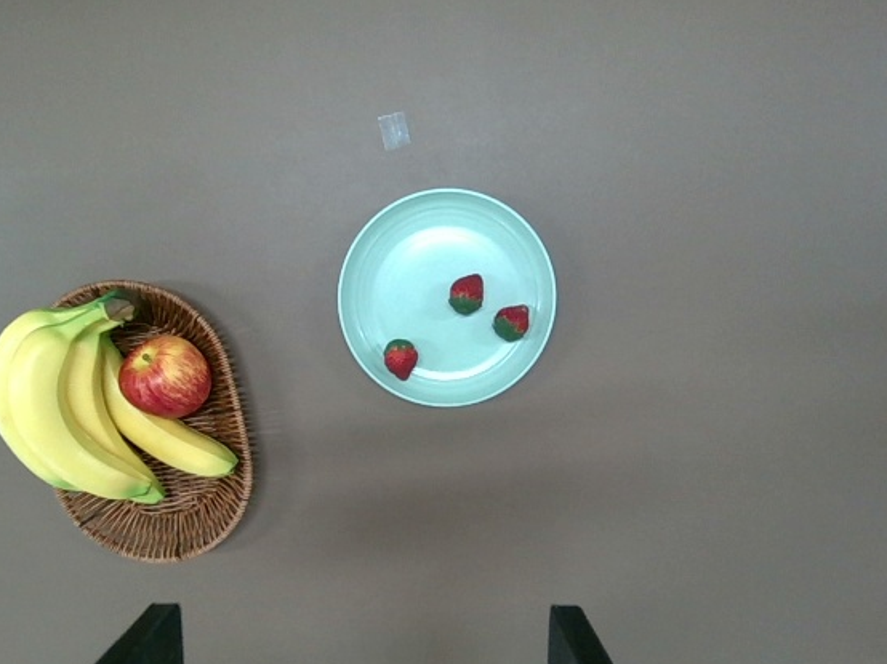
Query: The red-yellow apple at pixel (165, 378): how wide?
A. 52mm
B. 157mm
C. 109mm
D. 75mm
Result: D
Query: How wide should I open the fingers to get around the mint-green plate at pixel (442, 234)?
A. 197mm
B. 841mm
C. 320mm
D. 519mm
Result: A
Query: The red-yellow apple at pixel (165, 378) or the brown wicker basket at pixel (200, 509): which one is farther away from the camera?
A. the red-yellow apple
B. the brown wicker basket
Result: B
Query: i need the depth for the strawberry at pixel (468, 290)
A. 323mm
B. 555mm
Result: B
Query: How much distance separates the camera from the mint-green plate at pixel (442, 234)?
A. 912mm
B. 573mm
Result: B
